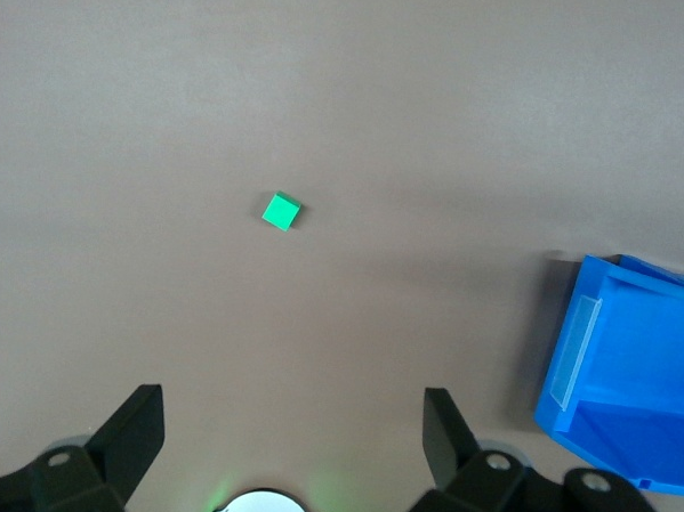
1. How big a vertical shift, in the gripper's frame, aims the gripper at the green cube (meters)?
The green cube is 0.080 m up.
2. How far sideways must you move the gripper to be aligned with the green cube (meters)?
Best guess: 0.037 m to the left.
3. Suppose you drive the end effector forward by 0.5 m. Would you still come up short of the green cube? Yes or no?
no
